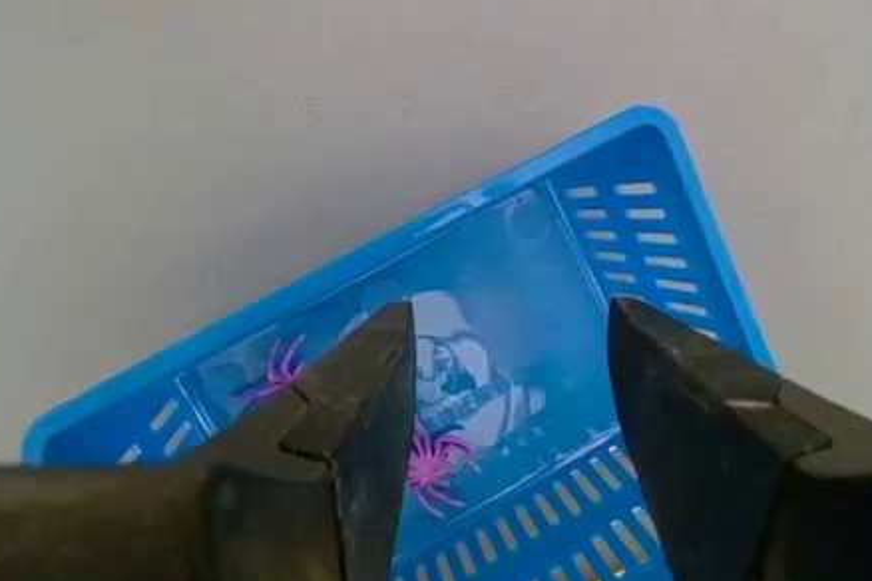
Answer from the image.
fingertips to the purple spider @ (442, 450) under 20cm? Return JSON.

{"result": true}

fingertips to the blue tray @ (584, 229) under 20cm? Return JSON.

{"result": true}

